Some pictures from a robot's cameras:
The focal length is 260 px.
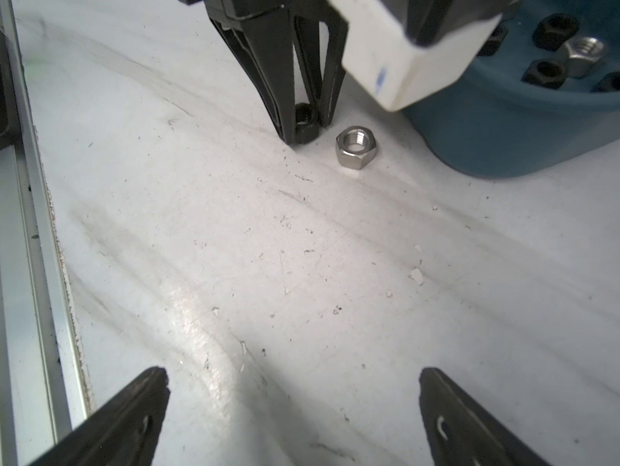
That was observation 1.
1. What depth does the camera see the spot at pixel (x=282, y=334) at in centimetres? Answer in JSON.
{"estimate_cm": 14.1}
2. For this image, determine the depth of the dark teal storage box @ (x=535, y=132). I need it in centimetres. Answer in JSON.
{"estimate_cm": 12.7}
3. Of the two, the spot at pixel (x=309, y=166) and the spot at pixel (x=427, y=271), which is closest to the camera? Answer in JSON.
{"estimate": "spot at pixel (x=427, y=271)"}
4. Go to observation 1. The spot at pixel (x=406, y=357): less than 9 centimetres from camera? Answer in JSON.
{"estimate": false}
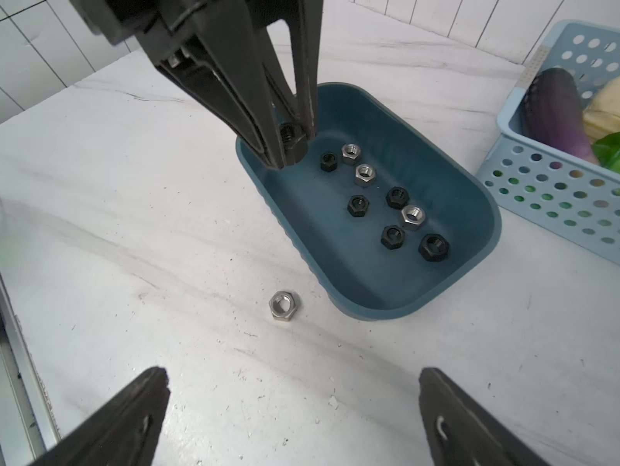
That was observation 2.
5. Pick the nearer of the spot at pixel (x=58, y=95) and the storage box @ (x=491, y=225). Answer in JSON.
{"estimate": "storage box @ (x=491, y=225)"}
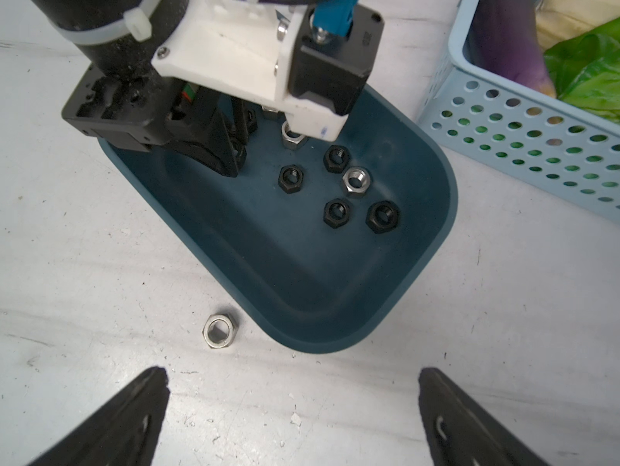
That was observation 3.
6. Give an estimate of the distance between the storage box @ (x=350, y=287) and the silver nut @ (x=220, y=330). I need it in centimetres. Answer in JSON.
{"estimate_cm": 11.2}
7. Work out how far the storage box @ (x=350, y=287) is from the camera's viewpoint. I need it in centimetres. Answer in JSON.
{"estimate_cm": 22.4}
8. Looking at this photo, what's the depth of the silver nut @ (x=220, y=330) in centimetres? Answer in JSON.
{"estimate_cm": 20.8}
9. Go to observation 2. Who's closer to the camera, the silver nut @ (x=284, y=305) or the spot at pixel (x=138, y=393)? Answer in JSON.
{"estimate": "spot at pixel (x=138, y=393)"}
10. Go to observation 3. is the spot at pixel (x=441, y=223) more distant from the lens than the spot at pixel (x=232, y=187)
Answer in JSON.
{"estimate": false}
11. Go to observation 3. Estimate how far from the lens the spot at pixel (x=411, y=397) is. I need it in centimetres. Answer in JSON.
{"estimate_cm": 20.9}
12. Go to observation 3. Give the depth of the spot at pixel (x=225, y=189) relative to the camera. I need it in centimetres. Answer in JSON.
{"estimate_cm": 23.5}
